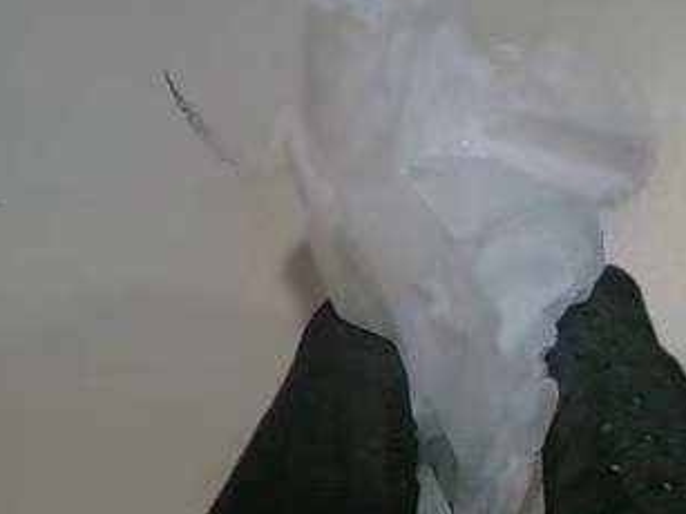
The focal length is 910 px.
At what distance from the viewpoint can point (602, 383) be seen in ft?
0.228

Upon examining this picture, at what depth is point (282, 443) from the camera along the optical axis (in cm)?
6.7

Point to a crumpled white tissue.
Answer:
(461, 238)

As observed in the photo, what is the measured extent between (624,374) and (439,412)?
0.016 m

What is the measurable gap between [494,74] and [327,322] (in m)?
0.039

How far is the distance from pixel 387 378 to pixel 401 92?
1.38 inches

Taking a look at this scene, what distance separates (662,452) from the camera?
6.5 centimetres

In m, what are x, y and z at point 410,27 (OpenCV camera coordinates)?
(0.007, -0.025, 0.098)

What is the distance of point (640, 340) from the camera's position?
0.074 metres

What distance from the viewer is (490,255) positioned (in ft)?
0.272

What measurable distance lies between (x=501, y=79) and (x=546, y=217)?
21mm

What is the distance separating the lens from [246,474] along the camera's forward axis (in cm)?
6.7

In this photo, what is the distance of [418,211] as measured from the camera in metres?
0.087

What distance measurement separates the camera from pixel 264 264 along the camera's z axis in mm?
144

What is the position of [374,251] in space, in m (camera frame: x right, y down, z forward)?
(0.003, -0.001, 0.083)
